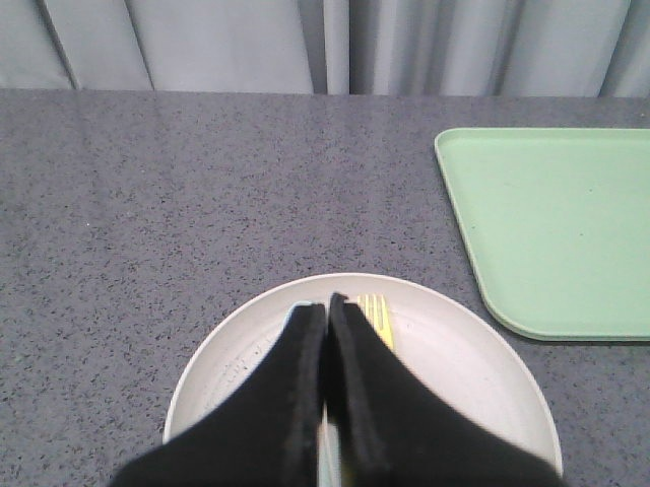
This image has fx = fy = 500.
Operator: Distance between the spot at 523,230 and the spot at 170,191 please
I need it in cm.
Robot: 30.9 centimetres
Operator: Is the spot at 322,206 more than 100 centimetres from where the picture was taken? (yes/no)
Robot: no
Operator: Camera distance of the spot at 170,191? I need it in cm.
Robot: 45.3 centimetres
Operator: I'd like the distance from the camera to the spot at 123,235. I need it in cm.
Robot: 40.6 centimetres
